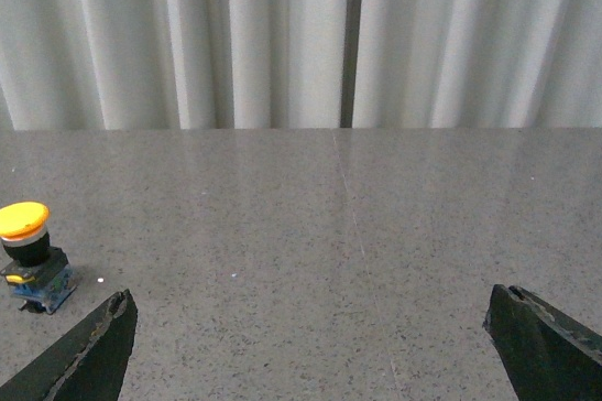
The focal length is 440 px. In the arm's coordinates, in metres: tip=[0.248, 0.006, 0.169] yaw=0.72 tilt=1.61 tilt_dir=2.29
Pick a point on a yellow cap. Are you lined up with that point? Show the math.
Yellow cap: pixel (17, 220)
Going straight down, the gripper lands: below the image
Error right in the image ≈ -0.175 m
Error up in the image ≈ 0.172 m
Image right, in the arm's axes = (cos(yaw), sin(yaw)) = (cos(0.72), sin(0.72)) = (0.752, 0.659)
Image up, in the arm's axes = (-sin(yaw), cos(yaw)) = (-0.659, 0.752)
Move = error right × image right + error up × image up = -0.175 × (0.752, 0.659) + 0.172 × (-0.659, 0.752) = (-0.245, 0.014) m
Goal = tip + move = (0.248, 0.006) + (-0.245, 0.014) = (0.003, 0.020) m
Distance to move = √((-0.245)² + 0.014²) = 0.245 m
Lined up (within 0.02 m)? 0.245 ≥ 0.02, so no
